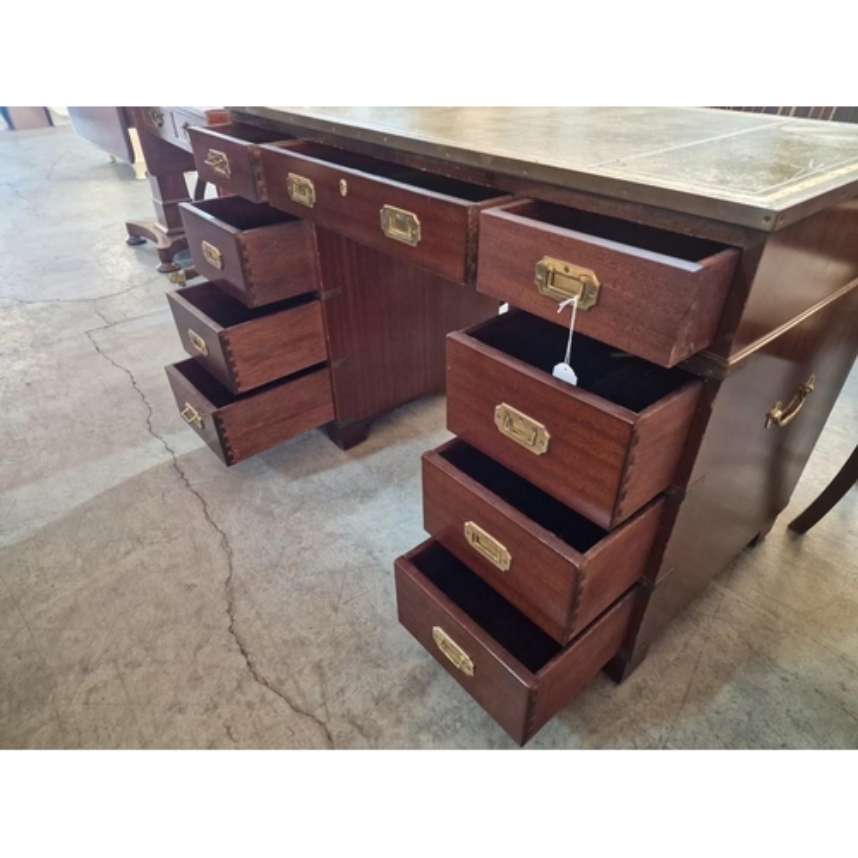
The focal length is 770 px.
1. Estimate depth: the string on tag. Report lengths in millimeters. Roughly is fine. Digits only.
1088
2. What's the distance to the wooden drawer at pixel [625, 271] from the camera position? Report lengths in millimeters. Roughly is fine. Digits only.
968
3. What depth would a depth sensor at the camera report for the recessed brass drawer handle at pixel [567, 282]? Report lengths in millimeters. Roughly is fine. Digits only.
1034
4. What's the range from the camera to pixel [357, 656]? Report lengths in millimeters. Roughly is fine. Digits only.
1532
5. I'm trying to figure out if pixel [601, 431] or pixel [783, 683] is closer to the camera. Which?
pixel [601, 431]
